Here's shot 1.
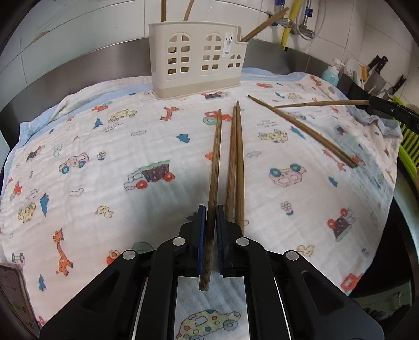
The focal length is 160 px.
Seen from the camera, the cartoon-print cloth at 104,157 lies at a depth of seventeen centimetres.
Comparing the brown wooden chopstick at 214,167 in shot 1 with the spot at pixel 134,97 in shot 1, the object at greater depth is the spot at pixel 134,97 in shot 1.
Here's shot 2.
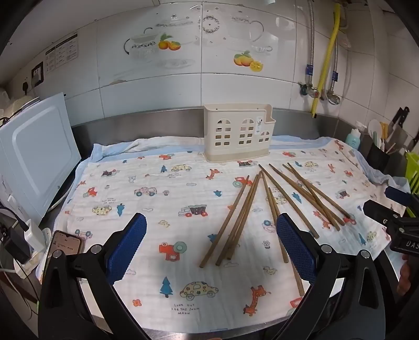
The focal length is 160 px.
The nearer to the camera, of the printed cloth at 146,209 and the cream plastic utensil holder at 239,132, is the printed cloth.
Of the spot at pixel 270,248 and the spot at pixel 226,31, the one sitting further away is the spot at pixel 226,31.
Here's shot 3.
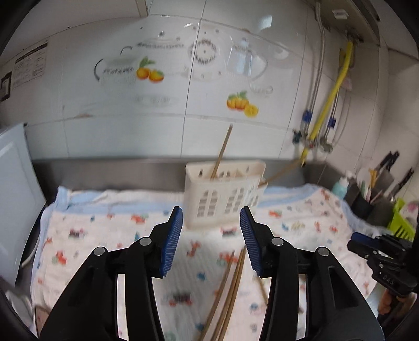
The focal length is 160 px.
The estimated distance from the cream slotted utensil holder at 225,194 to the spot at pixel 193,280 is eighteen centimetres.
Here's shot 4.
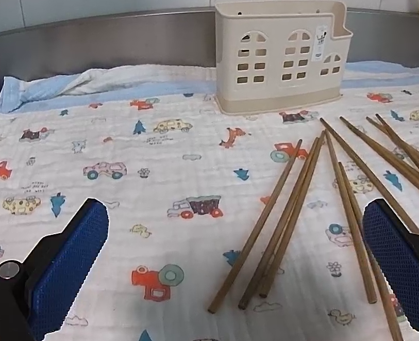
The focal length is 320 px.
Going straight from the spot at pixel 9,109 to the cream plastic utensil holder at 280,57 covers forty-four centimetres.
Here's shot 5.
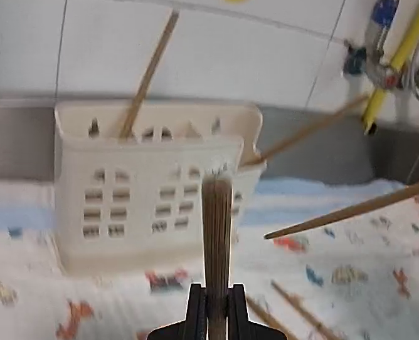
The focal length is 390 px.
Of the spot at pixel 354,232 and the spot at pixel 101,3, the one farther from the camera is the spot at pixel 354,232.
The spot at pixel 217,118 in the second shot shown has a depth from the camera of thirty-six centimetres.
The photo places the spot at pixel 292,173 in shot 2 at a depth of thirty-nine centimetres.
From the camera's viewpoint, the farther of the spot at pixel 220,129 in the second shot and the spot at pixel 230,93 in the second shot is the spot at pixel 230,93 in the second shot.
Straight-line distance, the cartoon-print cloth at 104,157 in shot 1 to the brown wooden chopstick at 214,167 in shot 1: thirteen centimetres.
